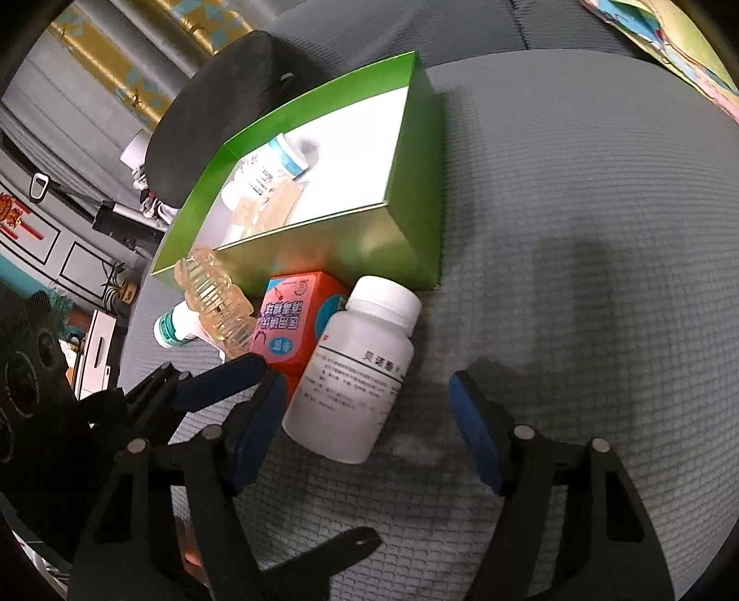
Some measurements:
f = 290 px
I want the one farther from the camera, the spot at (237, 247) or the spot at (301, 425). The spot at (237, 247).
between the spot at (426, 64) and the spot at (137, 307) which is further from camera The spot at (137, 307).
Which is farther from the spot the photo was taken from, the spot at (300, 442) or the spot at (302, 262)? The spot at (302, 262).
How far off is the spot at (433, 380) from whoever took this picture? Approx. 5.4 in.
What's the as-the-crow-flies distance from the spot at (300, 442) to the spot at (137, 307)? Approx. 21.5 in.
